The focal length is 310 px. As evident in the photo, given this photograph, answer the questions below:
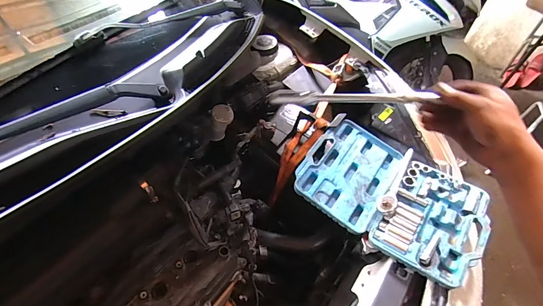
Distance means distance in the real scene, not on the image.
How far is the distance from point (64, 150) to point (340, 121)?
583 mm

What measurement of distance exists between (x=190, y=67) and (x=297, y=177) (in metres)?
0.330

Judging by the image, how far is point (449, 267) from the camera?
1.978 ft

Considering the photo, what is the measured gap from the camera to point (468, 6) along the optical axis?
156.7 centimetres

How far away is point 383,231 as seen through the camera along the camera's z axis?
64.2 cm

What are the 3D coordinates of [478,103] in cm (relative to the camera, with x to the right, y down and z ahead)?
(25.5, -6.1, 38.7)

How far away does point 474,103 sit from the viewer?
389 mm

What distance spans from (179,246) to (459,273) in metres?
0.542

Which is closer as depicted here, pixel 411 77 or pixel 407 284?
pixel 407 284

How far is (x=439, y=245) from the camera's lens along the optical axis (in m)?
0.616

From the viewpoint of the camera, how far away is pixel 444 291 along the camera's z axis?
1.928ft

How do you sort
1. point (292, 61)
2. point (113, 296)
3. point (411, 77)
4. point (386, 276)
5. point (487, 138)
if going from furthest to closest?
point (411, 77)
point (292, 61)
point (386, 276)
point (113, 296)
point (487, 138)

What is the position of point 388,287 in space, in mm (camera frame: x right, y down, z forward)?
(224, 258, 602)

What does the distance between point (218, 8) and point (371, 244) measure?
0.697m

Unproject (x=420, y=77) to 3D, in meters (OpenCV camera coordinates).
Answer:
(0.879, -0.447, 1.843)

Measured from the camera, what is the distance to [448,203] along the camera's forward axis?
2.215 feet

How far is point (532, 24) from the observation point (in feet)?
7.184

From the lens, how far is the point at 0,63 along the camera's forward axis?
1.117 meters

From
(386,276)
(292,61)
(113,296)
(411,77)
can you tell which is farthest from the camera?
(411,77)

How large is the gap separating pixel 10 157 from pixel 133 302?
32.3 cm

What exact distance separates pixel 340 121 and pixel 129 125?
0.475 metres

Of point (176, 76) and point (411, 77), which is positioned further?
point (411, 77)
